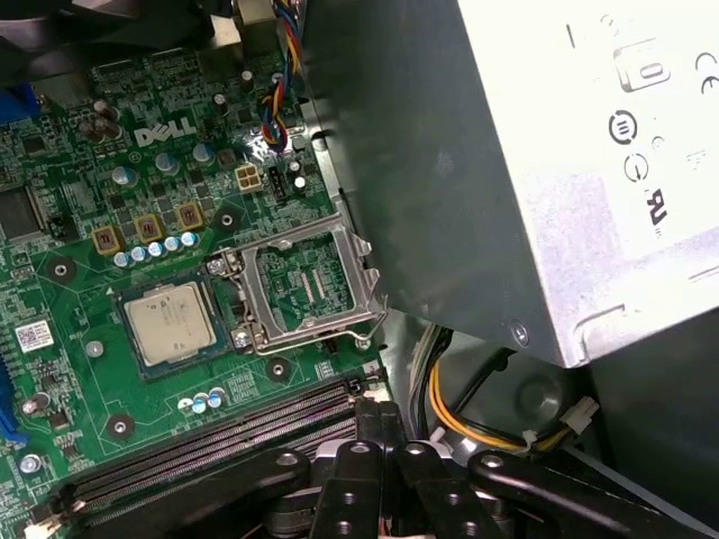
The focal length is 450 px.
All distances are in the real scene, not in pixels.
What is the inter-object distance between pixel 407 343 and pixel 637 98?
0.17 metres

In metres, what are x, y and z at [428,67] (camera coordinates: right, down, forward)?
(0.016, -0.047, 0.098)

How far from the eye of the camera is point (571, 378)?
0.834 ft

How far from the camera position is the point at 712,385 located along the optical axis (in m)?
0.18

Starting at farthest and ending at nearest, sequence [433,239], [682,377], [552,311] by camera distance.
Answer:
1. [682,377]
2. [433,239]
3. [552,311]

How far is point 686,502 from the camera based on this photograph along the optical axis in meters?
0.21

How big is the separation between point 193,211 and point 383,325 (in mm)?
106

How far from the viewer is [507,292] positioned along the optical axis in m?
0.10

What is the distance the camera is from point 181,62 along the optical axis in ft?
0.66

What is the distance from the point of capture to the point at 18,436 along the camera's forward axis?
181mm

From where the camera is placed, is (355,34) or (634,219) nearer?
(634,219)

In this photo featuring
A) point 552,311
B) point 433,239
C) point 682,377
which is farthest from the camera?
point 682,377

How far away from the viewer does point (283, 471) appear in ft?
0.34

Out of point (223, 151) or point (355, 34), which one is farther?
point (223, 151)

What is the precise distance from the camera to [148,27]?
14.5cm

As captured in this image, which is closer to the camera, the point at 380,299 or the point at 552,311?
the point at 552,311

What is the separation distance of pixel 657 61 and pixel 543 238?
0.04 meters

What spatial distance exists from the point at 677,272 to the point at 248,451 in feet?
0.61

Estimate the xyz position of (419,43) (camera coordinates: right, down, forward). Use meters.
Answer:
(0.014, -0.052, 0.098)

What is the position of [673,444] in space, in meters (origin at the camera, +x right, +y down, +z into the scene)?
(0.147, 0.077, 0.205)

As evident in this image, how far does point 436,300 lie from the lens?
0.471 ft

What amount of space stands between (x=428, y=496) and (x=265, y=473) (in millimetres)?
37

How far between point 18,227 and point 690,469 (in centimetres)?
31.7
